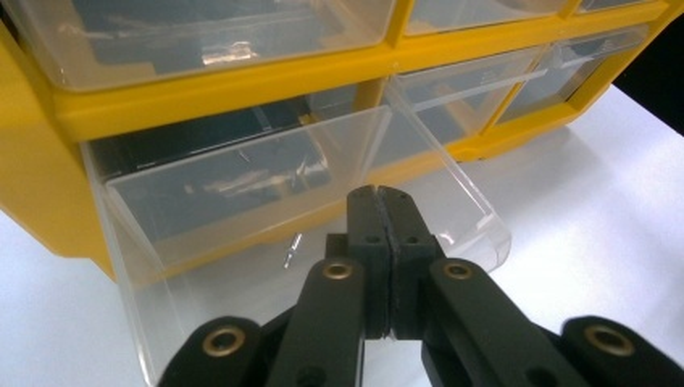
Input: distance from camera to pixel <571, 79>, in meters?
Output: about 0.295 m
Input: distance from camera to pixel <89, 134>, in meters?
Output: about 0.105 m
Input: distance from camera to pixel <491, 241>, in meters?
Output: about 0.119 m
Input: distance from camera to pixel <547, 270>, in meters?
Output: about 0.244 m
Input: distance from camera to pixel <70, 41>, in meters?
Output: about 0.091 m
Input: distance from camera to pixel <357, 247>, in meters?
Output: about 0.079 m
